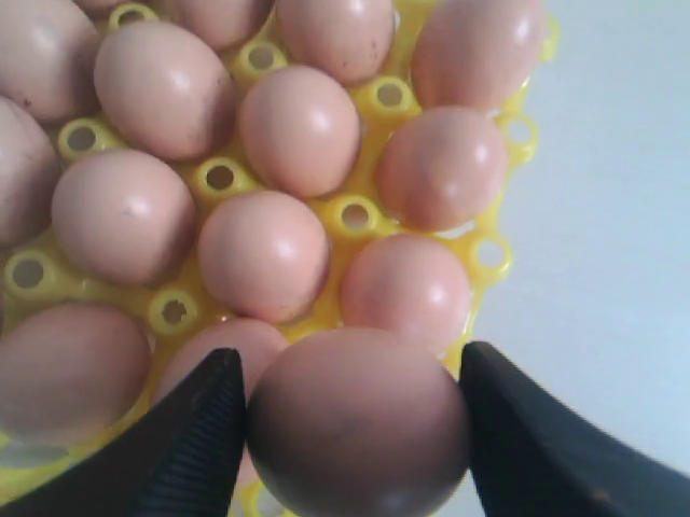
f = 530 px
Q: Width across the seated egg at pixel x=264, y=252, please. (Unit: centimeters) Just the number.
A: 4.2
